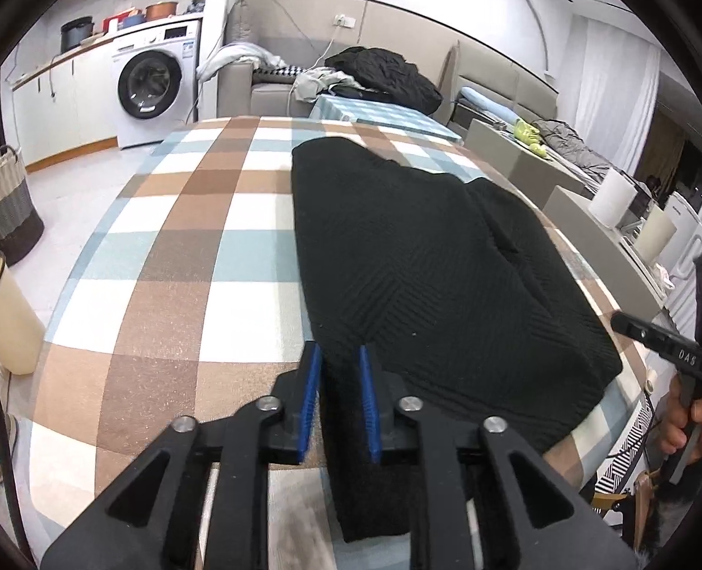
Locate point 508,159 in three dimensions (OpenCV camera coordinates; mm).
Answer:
(608, -473, 872)

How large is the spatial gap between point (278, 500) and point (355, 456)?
0.158 feet

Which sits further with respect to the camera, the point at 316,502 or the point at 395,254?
the point at 395,254

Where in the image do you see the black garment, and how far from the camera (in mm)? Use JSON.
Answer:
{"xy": [420, 270], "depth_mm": 218}

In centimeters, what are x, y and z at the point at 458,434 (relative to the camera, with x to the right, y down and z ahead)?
(3.1, 4.3, 6.8)

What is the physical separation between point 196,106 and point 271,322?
207.7cm

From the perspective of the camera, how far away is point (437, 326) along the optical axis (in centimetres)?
18.6

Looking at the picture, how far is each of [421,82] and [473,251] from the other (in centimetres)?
191.5

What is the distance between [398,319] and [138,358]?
177mm

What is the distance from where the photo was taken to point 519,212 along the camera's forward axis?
37.0cm

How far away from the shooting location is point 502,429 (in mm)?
63

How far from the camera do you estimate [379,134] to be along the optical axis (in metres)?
0.550

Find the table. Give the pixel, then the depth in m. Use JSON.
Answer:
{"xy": [176, 247], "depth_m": 0.213}

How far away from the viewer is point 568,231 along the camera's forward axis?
0.531 m

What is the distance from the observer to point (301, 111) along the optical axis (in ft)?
4.915

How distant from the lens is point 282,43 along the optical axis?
1.528 m

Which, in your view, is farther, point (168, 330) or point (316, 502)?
point (168, 330)

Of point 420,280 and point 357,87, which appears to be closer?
point 420,280

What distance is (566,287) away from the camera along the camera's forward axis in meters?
0.258
